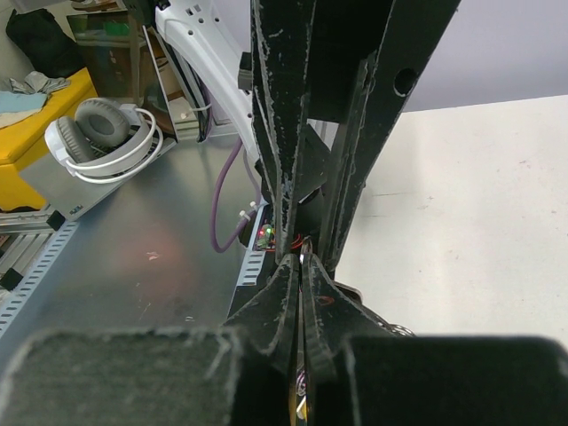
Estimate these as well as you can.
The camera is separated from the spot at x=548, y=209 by 0.45 m.
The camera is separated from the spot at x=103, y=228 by 0.65 m.
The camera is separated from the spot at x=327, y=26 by 0.12 m.
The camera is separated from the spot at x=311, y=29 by 0.12 m.
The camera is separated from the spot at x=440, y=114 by 0.64 m.
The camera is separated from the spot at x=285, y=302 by 0.09 m.
